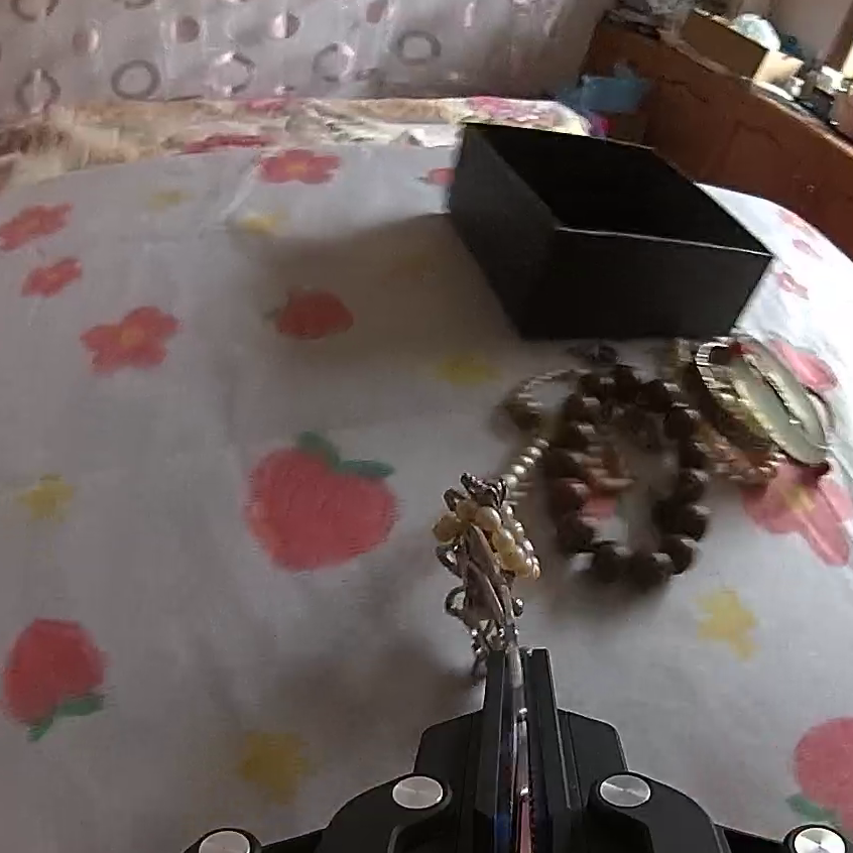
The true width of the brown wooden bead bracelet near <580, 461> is 0.060 m.
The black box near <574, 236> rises 0.058 m from the table.
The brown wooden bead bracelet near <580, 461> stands 0.016 m high.
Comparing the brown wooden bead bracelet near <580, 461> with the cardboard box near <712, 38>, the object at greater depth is the cardboard box.
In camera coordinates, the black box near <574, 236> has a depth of 0.222 m.
